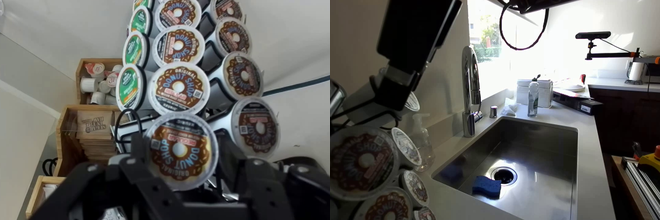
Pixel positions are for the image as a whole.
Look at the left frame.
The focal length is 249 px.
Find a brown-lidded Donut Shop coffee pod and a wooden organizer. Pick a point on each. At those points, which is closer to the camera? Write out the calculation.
Brown-lidded Donut Shop coffee pod: pixel (180, 164), depth ≈ 16.2 cm
Wooden organizer: pixel (63, 135), depth ≈ 43.0 cm
Compare the depths: 16.2 < 43.0
Closer to the camera: brown-lidded Donut Shop coffee pod
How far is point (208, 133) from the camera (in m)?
0.16
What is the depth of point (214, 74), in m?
0.24
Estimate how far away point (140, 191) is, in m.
0.09
